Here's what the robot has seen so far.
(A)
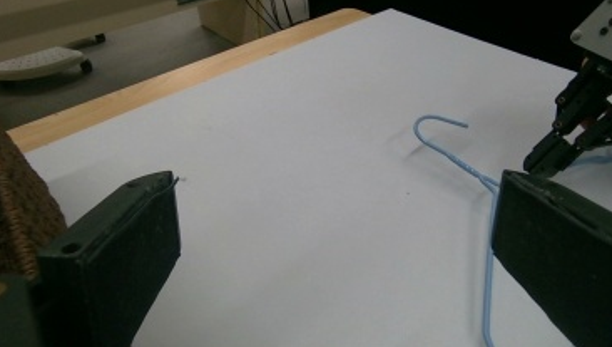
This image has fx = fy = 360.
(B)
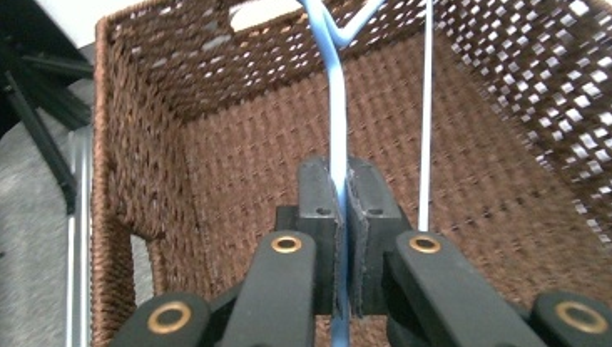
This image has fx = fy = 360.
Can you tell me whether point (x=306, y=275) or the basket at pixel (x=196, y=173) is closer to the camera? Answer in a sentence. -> Looking at point (x=306, y=275) and the basket at pixel (x=196, y=173), the camera sits closer to point (x=306, y=275).
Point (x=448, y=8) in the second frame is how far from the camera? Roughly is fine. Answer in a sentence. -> Seen from the camera, point (x=448, y=8) in the second frame lies at a depth of 297 millimetres.
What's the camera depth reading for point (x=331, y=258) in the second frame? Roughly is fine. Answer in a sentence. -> Seen from the camera, point (x=331, y=258) in the second frame lies at a depth of 81 millimetres.
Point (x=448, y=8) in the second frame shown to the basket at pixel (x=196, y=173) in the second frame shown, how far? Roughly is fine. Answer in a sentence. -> A string stretched from point (x=448, y=8) in the second frame shown to the basket at pixel (x=196, y=173) in the second frame shown would measure 253 millimetres.
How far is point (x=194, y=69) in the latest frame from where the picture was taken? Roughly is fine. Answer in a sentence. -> The camera sees point (x=194, y=69) in the latest frame at a depth of 302 millimetres.
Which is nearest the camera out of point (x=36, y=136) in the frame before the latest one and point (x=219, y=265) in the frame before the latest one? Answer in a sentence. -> Of point (x=219, y=265) in the frame before the latest one and point (x=36, y=136) in the frame before the latest one, the one nearer the lens is point (x=219, y=265) in the frame before the latest one.
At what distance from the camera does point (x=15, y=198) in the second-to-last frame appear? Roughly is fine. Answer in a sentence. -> By my estimate, point (x=15, y=198) in the second-to-last frame is 181 millimetres from the camera.
